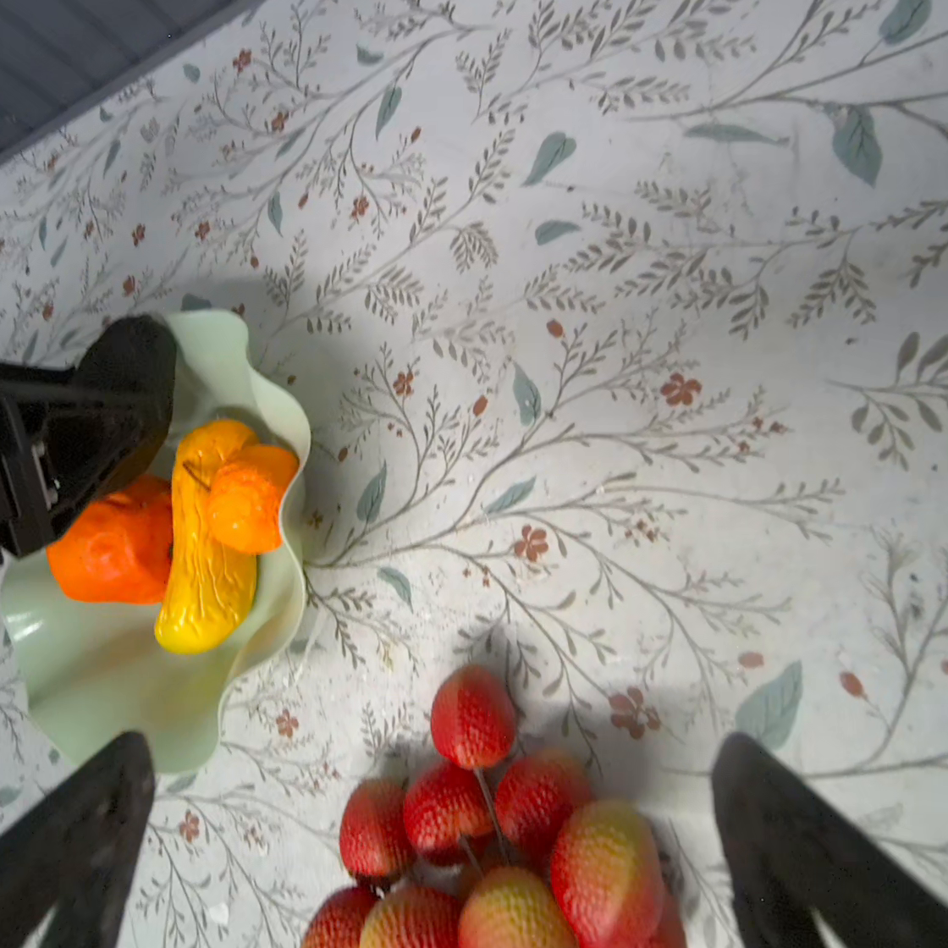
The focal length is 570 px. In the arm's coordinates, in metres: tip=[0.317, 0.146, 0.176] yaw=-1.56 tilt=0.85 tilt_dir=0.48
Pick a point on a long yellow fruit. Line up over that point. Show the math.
Long yellow fruit: pixel (201, 614)
Spot straight below the gripper: (615, 669)
Error right in the image ≈ -0.198 m
Error up in the image ≈ 0.022 m
Image right, in the arm's axes = (cos(yaw), sin(yaw)) = (cos(-1.56), sin(-1.56)) = (0.011, -1.000)
Image up, in the arm's axes = (-sin(yaw), cos(yaw)) = (1.000, 0.011)
Move = error right × image right + error up × image up = -0.198 × (0.011, -1.000) + 0.022 × (1.000, 0.011) = (0.020, 0.198) m
Target = tip + move = (0.317, 0.146) + (0.020, 0.198) = (0.337, 0.344) m
Length of the move = √(0.020² + 0.198²) = 0.199 m
Already lined up (within 0.02 m)? 0.199 ≥ 0.02, so no
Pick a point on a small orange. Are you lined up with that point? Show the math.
Small orange: pixel (252, 480)
Spot straight below the gripper: (615, 669)
Error right in the image ≈ -0.150 m
Error up in the image ≈ 0.080 m
Image right, in the arm's axes = (cos(yaw), sin(yaw)) = (cos(-1.56), sin(-1.56)) = (0.011, -1.000)
Image up, in the arm's axes = (-sin(yaw), cos(yaw)) = (1.000, 0.011)
Move = error right × image right + error up × image up = -0.150 × (0.011, -1.000) + 0.080 × (1.000, 0.011) = (0.078, 0.151) m
Target = tip + move = (0.317, 0.146) + (0.078, 0.151) = (0.395, 0.297) m
Length of the move = √(0.078² + 0.151²) = 0.170 m
Lined up (within 0.02 m)? 0.170 ≥ 0.02, so no
